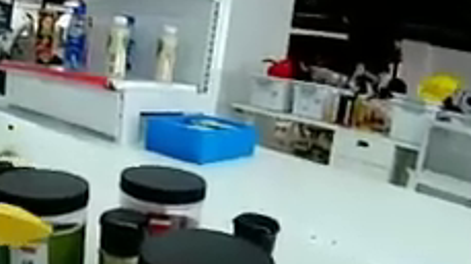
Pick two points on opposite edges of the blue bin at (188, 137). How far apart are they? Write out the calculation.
True size: about 30.1 cm
Opposite edges: (147, 139), (256, 139)
Apparent size = 256 - 147 = 109 px
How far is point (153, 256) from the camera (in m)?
0.25
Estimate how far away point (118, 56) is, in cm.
120.3
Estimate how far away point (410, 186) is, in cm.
229.4
